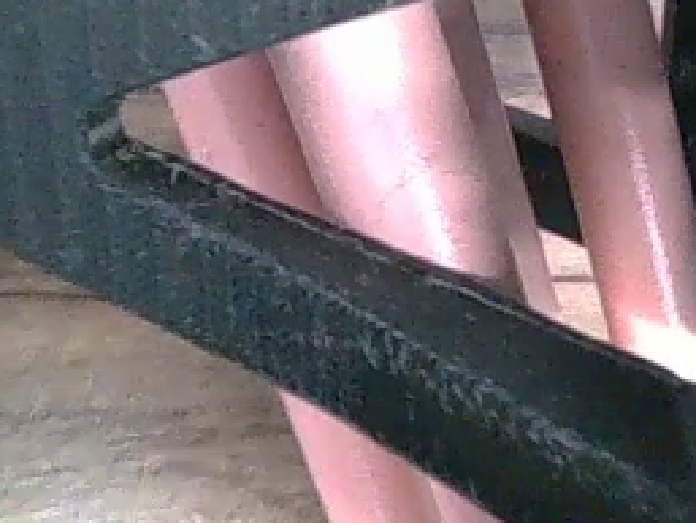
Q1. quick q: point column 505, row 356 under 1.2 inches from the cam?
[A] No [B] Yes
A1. A

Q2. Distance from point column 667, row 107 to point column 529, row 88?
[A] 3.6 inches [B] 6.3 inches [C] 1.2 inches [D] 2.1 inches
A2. A

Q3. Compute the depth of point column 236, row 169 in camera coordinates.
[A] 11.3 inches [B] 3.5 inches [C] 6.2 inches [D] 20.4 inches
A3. B

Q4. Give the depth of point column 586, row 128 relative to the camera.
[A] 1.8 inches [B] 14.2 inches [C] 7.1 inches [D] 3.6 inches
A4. D

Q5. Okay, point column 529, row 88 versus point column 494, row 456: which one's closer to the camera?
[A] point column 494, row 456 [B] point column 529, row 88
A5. A

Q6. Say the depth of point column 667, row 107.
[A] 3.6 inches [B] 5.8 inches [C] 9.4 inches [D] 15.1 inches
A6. A

